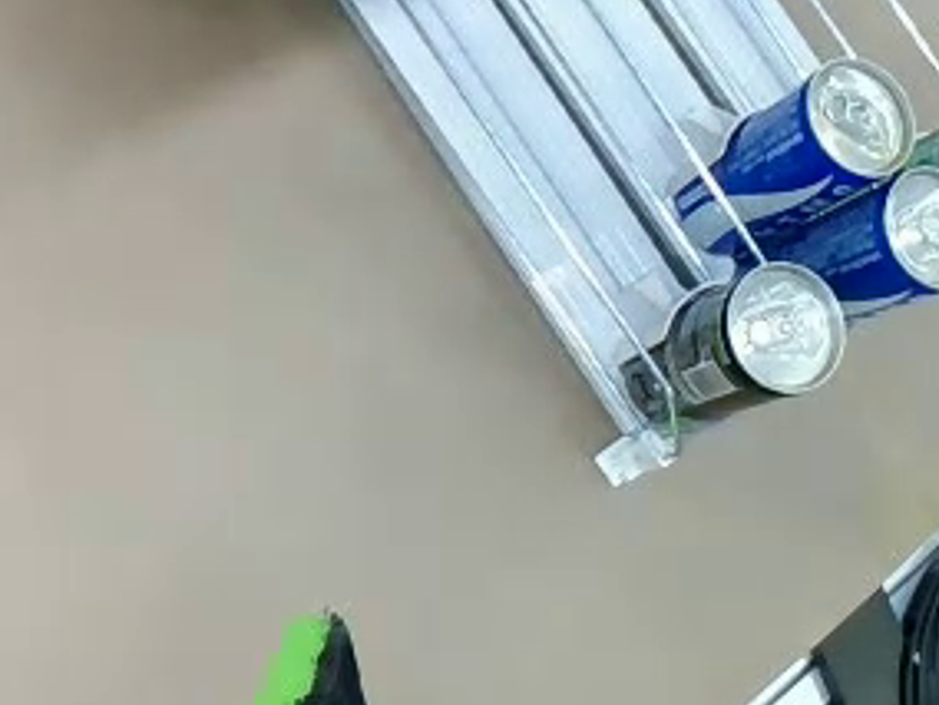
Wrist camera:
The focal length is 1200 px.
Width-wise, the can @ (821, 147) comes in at five centimetres.
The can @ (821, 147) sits forty-seven centimetres from the camera.
